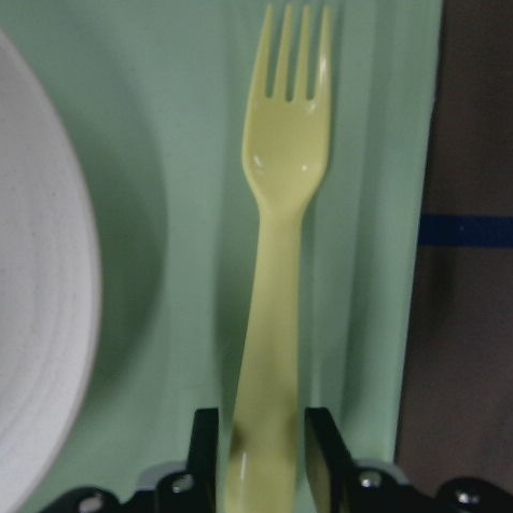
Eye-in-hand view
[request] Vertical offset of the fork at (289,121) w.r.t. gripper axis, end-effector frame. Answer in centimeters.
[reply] Up 10.0 centimetres
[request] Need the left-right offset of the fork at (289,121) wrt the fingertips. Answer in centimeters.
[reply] Right 0.7 centimetres
